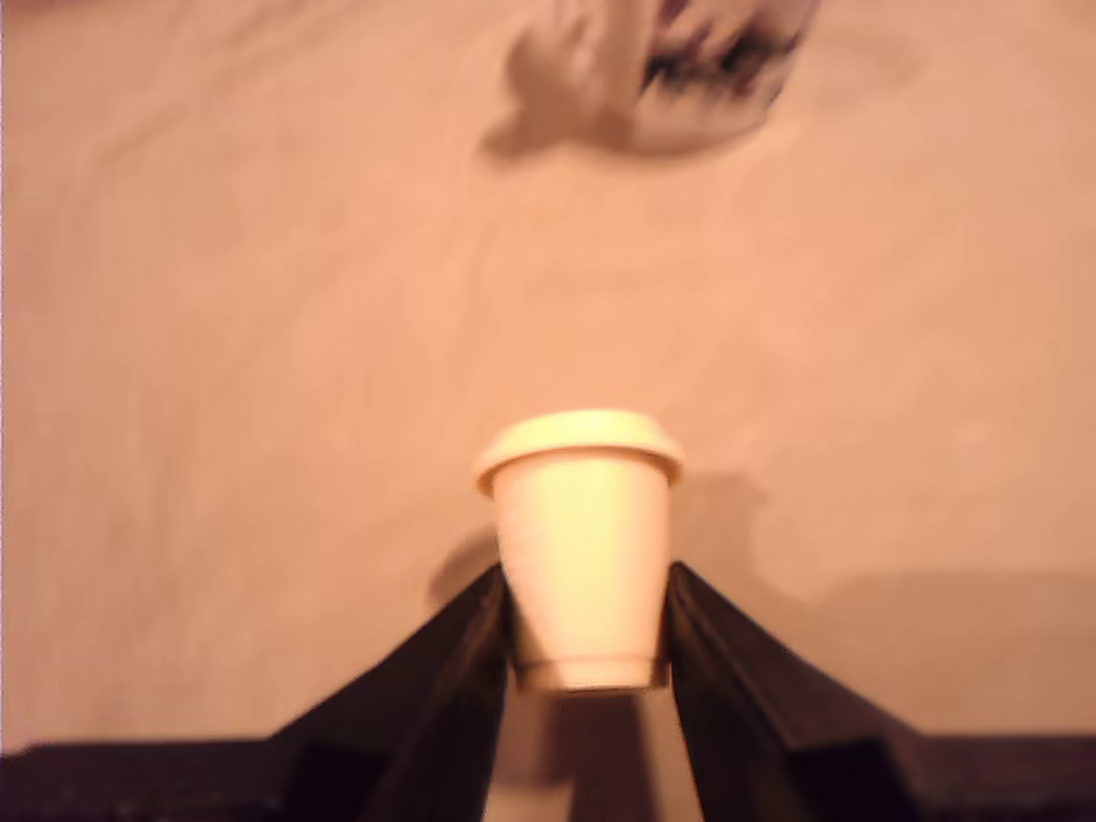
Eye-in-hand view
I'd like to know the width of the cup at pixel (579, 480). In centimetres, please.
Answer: roughly 2.7 cm
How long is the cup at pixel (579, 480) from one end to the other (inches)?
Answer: Looks like 1.6 in.
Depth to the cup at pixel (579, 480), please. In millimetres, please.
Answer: 120 mm or so.
